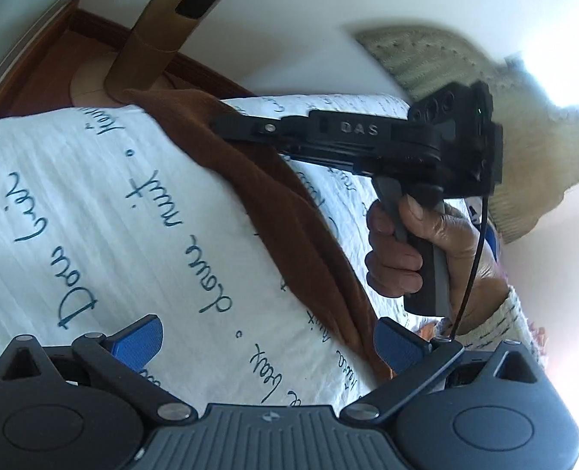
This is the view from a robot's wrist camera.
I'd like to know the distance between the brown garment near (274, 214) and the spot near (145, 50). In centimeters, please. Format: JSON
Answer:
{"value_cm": 65.7}
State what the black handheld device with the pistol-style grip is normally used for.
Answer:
It appears to be a handheld gripper, used for grasping and moving objects.
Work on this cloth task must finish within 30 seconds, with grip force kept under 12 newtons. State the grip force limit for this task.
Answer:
Under 12 newtons
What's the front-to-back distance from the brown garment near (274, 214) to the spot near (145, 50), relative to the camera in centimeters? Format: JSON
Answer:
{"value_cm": 38.6}
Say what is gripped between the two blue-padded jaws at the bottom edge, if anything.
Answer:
Nothing, the jaws are open
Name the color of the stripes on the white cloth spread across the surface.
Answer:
It has no stripes; it has blue-grey swirling motifs
